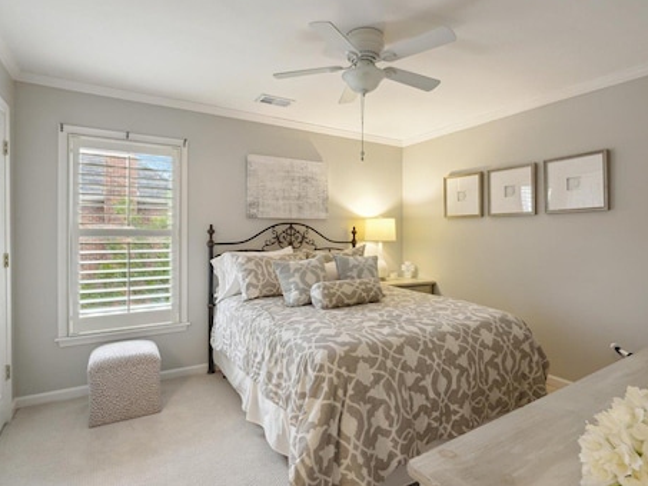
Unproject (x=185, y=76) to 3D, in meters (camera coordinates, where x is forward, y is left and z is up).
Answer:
(2.95, 1.14, 1.37)

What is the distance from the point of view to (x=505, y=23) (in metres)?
2.23

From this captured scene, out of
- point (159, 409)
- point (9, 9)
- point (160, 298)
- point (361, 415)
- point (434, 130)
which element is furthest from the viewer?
point (434, 130)

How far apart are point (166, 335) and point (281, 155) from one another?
87.3 inches

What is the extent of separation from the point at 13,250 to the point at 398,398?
308cm

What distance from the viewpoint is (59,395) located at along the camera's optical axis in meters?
2.98

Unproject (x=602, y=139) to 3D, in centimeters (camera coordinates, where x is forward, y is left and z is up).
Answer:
(302, -229, 85)

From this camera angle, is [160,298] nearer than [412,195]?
Yes

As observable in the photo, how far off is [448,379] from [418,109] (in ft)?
9.00

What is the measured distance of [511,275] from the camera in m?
3.69

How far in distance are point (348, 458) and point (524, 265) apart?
277cm

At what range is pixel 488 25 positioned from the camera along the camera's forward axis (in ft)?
7.35

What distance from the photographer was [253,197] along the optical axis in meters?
3.85

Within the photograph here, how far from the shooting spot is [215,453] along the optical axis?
2295 mm

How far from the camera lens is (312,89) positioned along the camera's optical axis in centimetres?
320

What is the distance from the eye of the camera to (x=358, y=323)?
2.24m

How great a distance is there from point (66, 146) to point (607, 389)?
3.82 m

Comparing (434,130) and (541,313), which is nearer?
(541,313)

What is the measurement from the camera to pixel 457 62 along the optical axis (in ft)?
8.89

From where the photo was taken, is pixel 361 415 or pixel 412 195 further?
pixel 412 195

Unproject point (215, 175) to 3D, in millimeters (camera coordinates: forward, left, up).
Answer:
(3663, 1108, 690)

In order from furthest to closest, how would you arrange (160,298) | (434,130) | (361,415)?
(434,130) > (160,298) > (361,415)

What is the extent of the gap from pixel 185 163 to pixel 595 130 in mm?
3634
